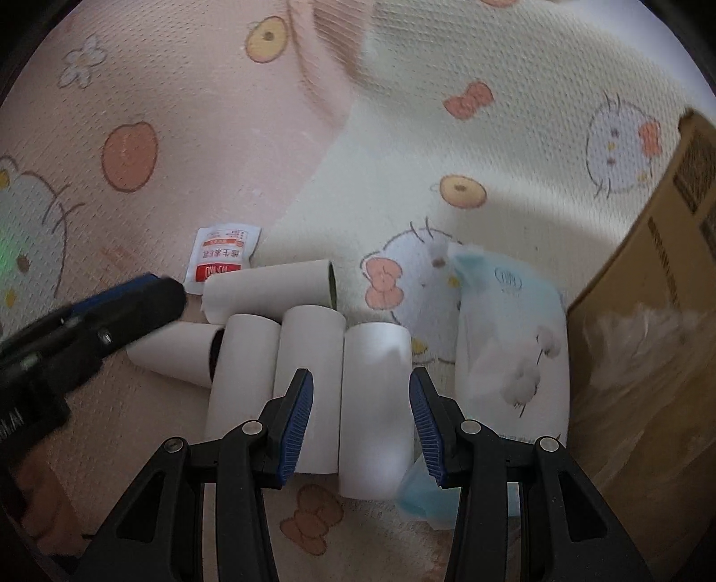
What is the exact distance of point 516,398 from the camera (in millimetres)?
120

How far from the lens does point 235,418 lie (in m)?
0.145

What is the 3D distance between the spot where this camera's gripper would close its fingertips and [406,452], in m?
0.051

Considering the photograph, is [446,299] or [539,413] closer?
[539,413]

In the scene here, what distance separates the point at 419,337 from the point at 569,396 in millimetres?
115

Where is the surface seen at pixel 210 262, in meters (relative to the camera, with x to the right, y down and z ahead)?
(-0.141, -0.038, 0.229)

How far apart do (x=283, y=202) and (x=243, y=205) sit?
0.148ft

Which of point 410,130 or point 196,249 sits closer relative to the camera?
point 196,249

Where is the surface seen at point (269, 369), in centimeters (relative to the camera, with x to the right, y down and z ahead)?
(-5.8, 4.3, 16.4)

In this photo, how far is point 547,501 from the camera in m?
0.043

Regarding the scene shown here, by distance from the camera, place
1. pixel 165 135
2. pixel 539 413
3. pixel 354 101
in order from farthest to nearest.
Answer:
pixel 354 101, pixel 165 135, pixel 539 413

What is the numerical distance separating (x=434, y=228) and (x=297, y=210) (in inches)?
5.54

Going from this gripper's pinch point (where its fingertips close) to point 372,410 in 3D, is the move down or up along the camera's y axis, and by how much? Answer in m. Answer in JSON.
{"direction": "down", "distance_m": 0.024}

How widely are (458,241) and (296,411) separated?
0.204 metres

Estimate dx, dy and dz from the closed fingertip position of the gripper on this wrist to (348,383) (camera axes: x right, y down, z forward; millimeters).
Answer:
(-8, 11, 26)

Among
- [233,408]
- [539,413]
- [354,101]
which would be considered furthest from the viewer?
[354,101]

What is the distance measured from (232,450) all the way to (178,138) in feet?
0.918

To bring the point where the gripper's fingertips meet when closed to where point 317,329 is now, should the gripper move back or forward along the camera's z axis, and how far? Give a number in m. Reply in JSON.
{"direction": "forward", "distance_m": 0.037}

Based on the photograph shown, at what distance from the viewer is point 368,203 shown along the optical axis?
26.8 centimetres

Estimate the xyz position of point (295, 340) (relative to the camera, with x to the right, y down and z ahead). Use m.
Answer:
(-0.040, 0.024, 0.165)

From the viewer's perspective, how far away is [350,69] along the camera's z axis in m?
0.239

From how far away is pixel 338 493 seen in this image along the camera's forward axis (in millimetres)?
146

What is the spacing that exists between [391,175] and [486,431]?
0.925 feet

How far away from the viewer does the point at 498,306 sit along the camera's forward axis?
149 millimetres

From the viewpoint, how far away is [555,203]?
0.248 m

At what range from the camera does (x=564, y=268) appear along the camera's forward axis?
8.07 inches

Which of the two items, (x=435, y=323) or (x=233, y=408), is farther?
(x=435, y=323)
